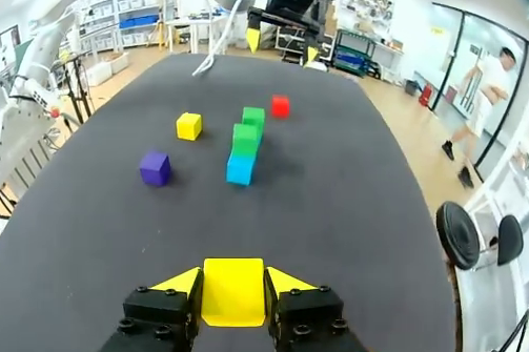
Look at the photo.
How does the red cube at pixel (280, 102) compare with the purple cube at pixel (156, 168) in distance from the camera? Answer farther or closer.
Farther.

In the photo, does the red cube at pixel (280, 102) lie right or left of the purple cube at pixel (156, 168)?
Right.

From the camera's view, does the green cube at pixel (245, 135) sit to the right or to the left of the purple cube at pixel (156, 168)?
Right.

